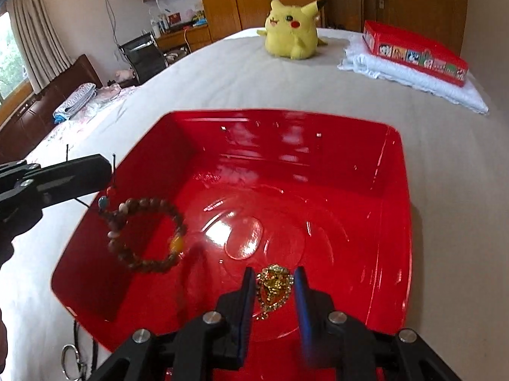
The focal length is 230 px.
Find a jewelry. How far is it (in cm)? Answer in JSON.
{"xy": [274, 280], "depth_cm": 12.5}
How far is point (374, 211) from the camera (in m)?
0.20
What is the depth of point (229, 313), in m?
0.09
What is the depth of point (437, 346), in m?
0.13
